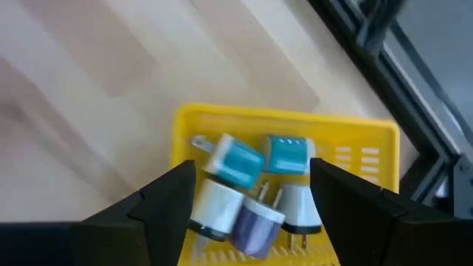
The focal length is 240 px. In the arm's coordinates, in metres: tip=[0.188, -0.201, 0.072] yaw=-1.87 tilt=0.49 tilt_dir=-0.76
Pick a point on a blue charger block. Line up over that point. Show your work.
Blue charger block: at (235, 162)
Going straight down, the gripper lands at: (234, 164)
Offset right in the picture ≈ 0.000 m
Offset up in the picture ≈ 0.002 m
Picture right, in the arm's axes = (cos(yaw), sin(yaw)) = (cos(-1.87), sin(-1.87)) = (-0.295, -0.956)
Picture up, in the arm's axes = (-sin(yaw), cos(yaw)) = (0.956, -0.295)
Move = offset right × picture right + offset up × picture up = 0.000 × (-0.295, -0.956) + 0.002 × (0.956, -0.295) = (0.002, -0.001) m
New position = tip + move = (0.188, -0.201) + (0.002, -0.001) = (0.190, -0.202) m
Distance to move = √(0.002² + (-0.001)²) = 0.002 m
Lined up to begin with (within 0.02 m)? 0.002 < 0.02, so yes
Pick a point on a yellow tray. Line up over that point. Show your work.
Yellow tray: at (357, 141)
Going straight down, the gripper lands at: (234, 164)
Offset right in the picture ≈ 0.105 m
Offset up in the picture ≈ 0.017 m
Picture right, in the arm's axes = (cos(yaw), sin(yaw)) = (cos(-1.87), sin(-1.87)) = (-0.295, -0.956)
Picture up, in the arm's axes = (-sin(yaw), cos(yaw)) = (0.956, -0.295)
Move = offset right × picture right + offset up × picture up = 0.105 × (-0.295, -0.956) + 0.017 × (0.956, -0.295) = (-0.015, -0.105) m
New position = tip + move = (0.188, -0.201) + (-0.015, -0.105) = (0.173, -0.306) m
Distance to move = √((-0.015)² + (-0.105)²) = 0.106 m
Lined up to begin with (within 0.02 m)? 0.106 ≥ 0.02, so no
